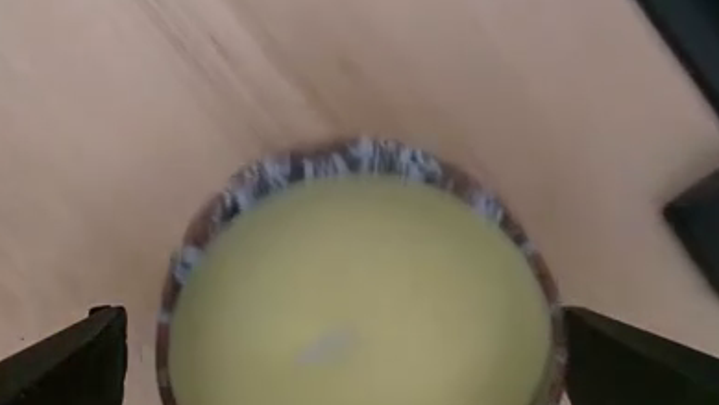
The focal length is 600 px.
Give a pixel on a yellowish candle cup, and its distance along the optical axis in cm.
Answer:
[357, 343], 8.9 cm

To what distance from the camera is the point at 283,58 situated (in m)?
0.113

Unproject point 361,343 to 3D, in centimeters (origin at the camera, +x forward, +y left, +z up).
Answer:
(9.0, 0.0, -2.1)

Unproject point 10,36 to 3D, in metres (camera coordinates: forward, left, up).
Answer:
(0.107, 0.066, 0.031)

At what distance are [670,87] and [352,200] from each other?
7.4cm

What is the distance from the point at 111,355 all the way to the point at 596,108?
9.9 centimetres

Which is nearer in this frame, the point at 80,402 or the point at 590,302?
the point at 80,402

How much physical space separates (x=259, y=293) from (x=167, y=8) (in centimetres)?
5.9

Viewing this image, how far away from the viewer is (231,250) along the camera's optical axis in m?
0.082

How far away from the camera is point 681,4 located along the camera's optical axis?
0.395 feet

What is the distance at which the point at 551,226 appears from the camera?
0.123 metres

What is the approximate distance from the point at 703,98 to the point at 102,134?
0.380 ft

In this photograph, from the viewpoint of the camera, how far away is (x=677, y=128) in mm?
123

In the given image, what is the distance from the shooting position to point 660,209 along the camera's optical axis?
125 millimetres

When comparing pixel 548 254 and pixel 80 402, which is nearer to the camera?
pixel 80 402

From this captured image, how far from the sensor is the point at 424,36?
116mm

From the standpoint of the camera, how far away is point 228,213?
0.082m
